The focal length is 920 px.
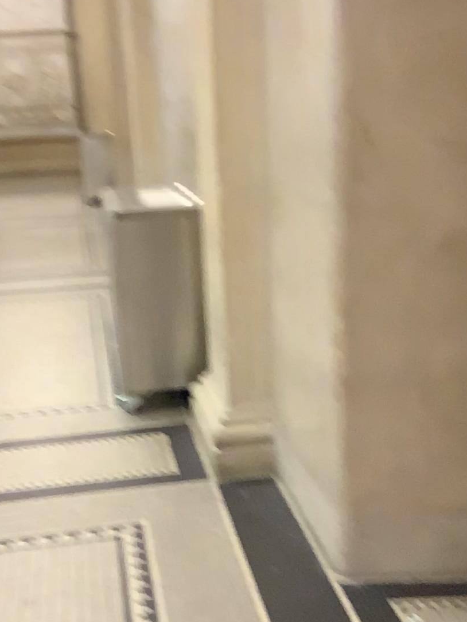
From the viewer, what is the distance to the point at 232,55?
3618mm

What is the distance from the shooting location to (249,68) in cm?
347

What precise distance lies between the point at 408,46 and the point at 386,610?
1623mm

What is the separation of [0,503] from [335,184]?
1920mm

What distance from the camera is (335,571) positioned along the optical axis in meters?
2.93

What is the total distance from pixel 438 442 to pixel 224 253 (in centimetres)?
143

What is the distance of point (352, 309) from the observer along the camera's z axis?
2687 mm

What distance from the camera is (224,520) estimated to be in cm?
337

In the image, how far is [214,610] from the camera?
2.76 metres

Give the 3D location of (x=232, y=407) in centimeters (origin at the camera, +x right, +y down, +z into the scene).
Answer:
(-1, 41, 386)

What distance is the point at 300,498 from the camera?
10.9 feet

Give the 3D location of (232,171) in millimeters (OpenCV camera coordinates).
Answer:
(-5, -555, 3714)

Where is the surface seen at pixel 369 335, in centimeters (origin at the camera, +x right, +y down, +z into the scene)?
(40, 7, 270)

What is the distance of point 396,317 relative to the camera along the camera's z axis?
8.83ft

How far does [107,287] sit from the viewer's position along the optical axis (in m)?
4.40
